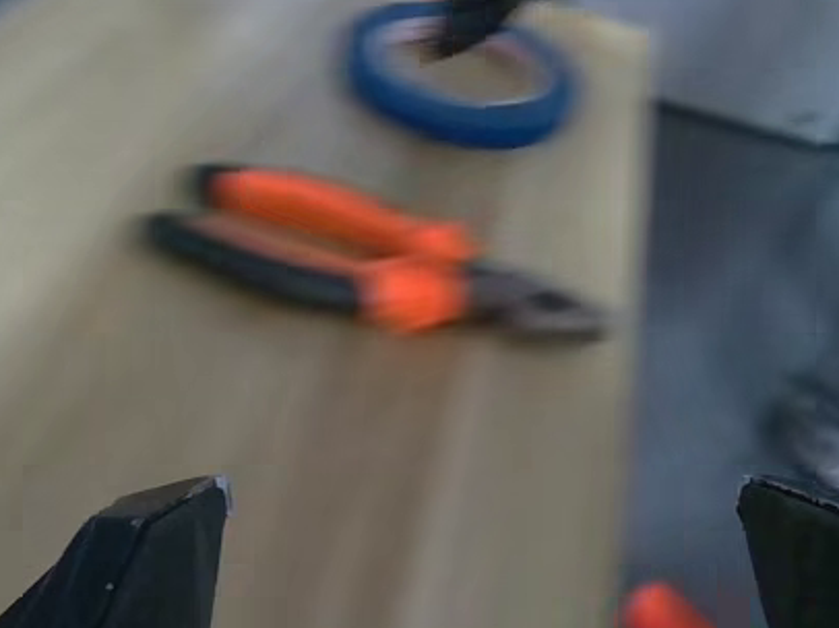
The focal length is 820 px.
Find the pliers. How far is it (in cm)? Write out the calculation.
Position in the image: (298, 236)
Endpoints: (198, 207), (605, 332)
Span in the image = √((605 - 198)² + (332 - 207)²) = 426 px
Actual span ≈ 15.5 cm
Depth = focal length × actual span / span in the image = 820 × 15.5 / 426 = 29.8 cm
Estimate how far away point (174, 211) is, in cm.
29.9
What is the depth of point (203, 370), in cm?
25.7
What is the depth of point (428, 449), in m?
0.251
